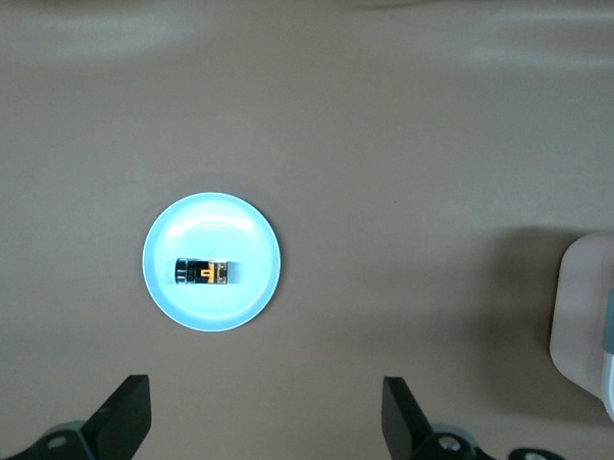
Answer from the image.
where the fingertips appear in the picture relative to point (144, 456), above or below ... above
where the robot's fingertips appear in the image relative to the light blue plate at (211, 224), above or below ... below
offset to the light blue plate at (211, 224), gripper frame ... 9.8 cm to the left; 6.2 cm up; 38.1 cm forward
